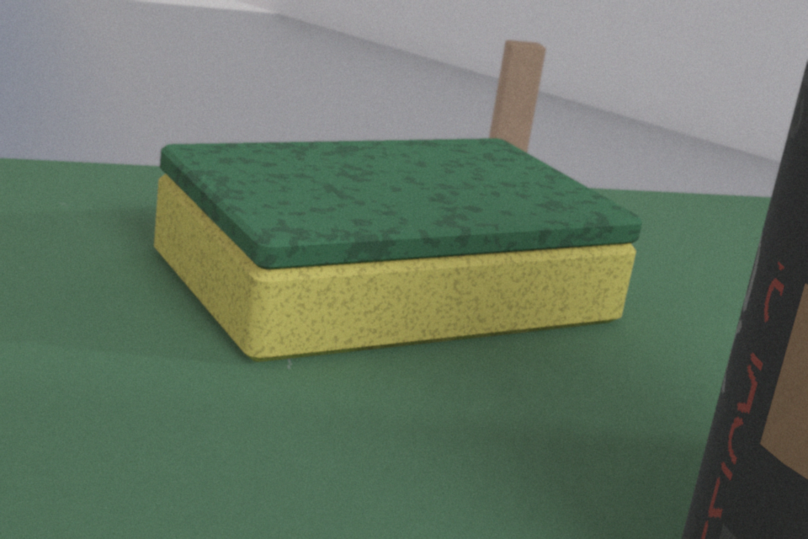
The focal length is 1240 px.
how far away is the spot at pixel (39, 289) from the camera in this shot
10.2 inches.
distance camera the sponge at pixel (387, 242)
9.6 inches.
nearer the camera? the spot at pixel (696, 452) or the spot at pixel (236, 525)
The spot at pixel (236, 525).
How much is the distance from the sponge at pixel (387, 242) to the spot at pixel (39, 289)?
3.0 inches.
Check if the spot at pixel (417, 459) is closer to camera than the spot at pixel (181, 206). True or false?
True.
